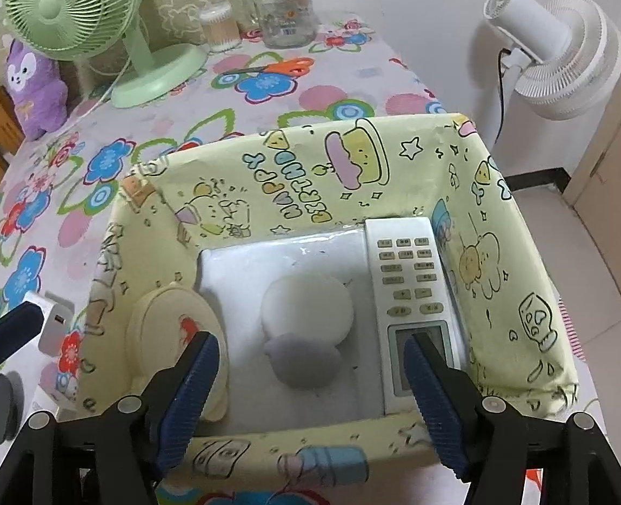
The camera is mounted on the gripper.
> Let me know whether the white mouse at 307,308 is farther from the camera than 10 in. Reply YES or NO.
NO
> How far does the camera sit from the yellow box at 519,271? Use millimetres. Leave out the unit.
117
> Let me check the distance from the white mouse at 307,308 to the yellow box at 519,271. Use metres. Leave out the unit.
0.115
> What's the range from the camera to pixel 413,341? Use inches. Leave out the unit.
4.2
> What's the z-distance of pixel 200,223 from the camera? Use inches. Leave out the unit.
8.1
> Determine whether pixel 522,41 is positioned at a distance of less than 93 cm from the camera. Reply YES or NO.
YES
